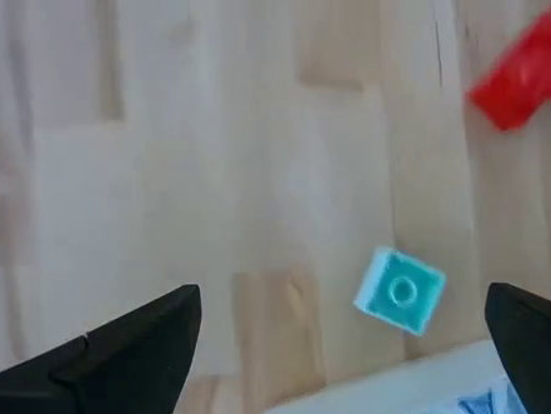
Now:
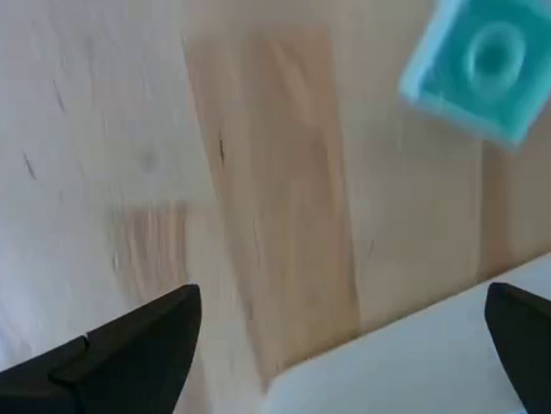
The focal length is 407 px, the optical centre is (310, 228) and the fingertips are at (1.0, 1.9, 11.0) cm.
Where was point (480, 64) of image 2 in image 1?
[397, 295]
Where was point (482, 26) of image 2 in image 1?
[395, 277]
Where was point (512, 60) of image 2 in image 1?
[412, 293]
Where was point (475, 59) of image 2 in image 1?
[394, 292]
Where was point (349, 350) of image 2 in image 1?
out of view
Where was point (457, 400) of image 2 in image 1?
out of view
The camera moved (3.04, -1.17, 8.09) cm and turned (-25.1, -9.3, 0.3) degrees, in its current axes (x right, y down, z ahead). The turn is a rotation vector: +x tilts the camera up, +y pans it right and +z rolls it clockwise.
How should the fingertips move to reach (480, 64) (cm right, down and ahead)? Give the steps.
Match in image 1: (397, 295)
Lens distortion: small
With the camera's turn undone = (397, 295) rotated by (25.1, 9.3, -0.3) degrees = (473, 111)
Parallax in y = 111 - 64 = 47 px
Pixels from centre = 111 - 228 = -117 px
Depth = (focal length * move down - pixels from centre * move ahead) / parallax = (407 * (-1.17) - (-117) * 8.09) / 47 = (-476.19 - (-946.53)) / 47 = 470.34 / 47 = 10.0 cm
Right of the camera = (x - centre x) * depth / focal length = (480 - 310) * 10.0 / 407 = 4.2 cm
Down from the camera = (y - centre y) * depth / focal length = (64 - 228) * 10.0 / 407 = -4.0 cm
From the fingertips = (right, down, depth) - fingertips = (4.2, -4.0, 10.0) - (1.0, 1.9, 11.0) = (3.2, -5.9, -1.0) cm
Between the fingers? no
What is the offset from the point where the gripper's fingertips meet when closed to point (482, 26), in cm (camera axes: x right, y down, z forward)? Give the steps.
Match in image 1: (395, 277)
Lens distortion: small
With the camera's turn undone = (395, 277) rotated by (25.1, 9.3, -0.3) degrees = (474, 91)
Parallax in y = 91 - 26 = 65 px
Pixels from centre = 91 - 228 = -137 px
Depth = (focal length * move down - pixels from centre * move ahead) / parallax = (407 * (-1.17) - (-137) * 8.09) / 65 = (-476.19 - (-1108.33)) / 65 = 632.14 / 65 = 9.7 cm
Right of the camera = (x - centre x) * depth / focal length = (482 - 310) * 9.7 / 407 = 4.1 cm
Down from the camera = (y - centre y) * depth / focal length = (26 - 228) * 9.7 / 407 = -4.8 cm
From the fingertips = (right, down, depth) - fingertips = (4.1, -4.8, 9.7) - (1.0, 1.9, 11.0) = (3.1, -6.7, -1.3) cm
Between the fingers? no
